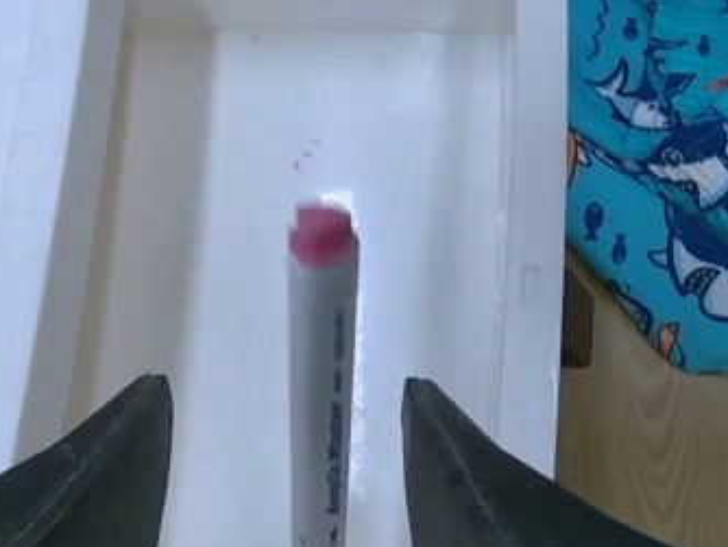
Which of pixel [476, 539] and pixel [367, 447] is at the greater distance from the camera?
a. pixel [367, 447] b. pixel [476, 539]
a
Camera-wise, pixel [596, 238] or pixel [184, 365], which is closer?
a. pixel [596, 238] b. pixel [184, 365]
b
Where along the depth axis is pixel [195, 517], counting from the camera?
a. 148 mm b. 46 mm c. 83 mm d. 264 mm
d
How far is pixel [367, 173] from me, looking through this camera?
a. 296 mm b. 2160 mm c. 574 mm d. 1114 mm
a
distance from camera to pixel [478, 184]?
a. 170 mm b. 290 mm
b
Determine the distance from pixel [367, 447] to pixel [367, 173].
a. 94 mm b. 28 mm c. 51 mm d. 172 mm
a
